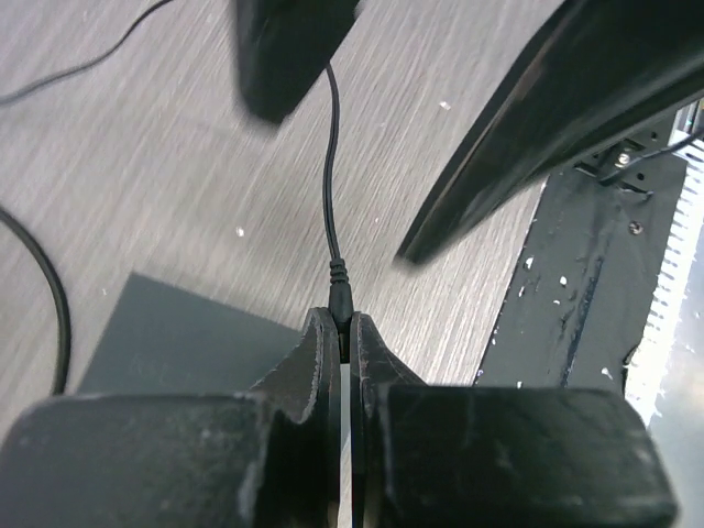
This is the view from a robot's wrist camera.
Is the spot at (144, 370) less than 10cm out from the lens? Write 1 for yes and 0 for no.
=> 0
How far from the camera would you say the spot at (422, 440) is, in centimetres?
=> Approx. 3.2cm
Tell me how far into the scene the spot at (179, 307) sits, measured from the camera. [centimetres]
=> Approx. 26.1cm
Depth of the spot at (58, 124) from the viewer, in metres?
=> Approx. 0.300m
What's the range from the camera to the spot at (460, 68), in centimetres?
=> Approx. 34.6cm
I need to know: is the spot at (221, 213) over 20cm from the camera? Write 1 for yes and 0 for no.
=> 1
